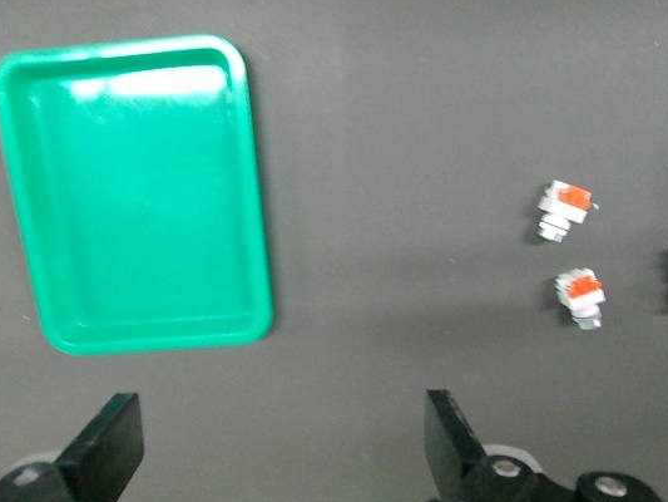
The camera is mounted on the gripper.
Prompt: Not the pixel distance, the real one: how far is the green tray near [137, 197] from pixel [128, 422], in inches?
Response: approximately 17.5 inches

Prompt: how far away is pixel [62, 262] from pixel [317, 486]
Answer in inches.
Response: approximately 16.6 inches

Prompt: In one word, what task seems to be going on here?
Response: Picking

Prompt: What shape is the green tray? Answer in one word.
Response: Rectangular

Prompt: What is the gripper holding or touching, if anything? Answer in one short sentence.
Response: The gripper isn't holding or touching anything.

Prompt: How far into the scene is the green tray near [137, 197], counting from the camera, in inches?
Response: approximately 21.2 inches

